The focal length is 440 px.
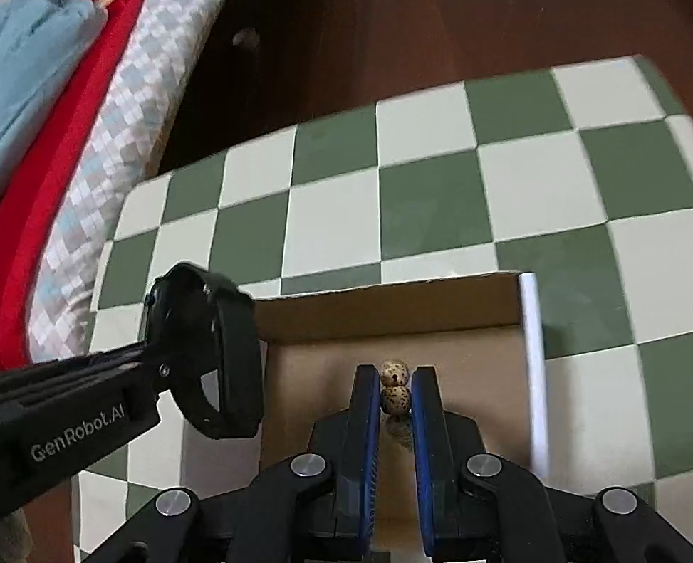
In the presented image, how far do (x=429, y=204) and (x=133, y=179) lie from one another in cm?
42.9

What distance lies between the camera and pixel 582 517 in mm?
59

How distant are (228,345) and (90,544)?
1.082ft

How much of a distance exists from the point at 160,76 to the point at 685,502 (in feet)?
2.604

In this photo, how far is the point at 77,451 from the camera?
3.45 inches

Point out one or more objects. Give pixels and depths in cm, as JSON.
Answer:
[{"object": "bed", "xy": [127, 18], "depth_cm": 66.3}]

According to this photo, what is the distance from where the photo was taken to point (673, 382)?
192mm

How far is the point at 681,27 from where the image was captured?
749mm

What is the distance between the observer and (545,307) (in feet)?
0.792

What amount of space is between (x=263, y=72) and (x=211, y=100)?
193 millimetres

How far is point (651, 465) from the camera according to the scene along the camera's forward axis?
181 millimetres

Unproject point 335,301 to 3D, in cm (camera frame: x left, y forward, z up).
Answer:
(0.6, 22.5, -1.0)

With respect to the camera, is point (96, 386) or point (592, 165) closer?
point (96, 386)

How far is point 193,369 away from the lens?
0.173 metres

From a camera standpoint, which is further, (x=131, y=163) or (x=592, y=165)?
(x=131, y=163)

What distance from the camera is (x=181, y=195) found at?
413 mm

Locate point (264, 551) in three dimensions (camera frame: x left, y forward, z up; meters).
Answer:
(0.013, 0.055, -0.039)

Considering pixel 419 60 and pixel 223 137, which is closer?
pixel 419 60
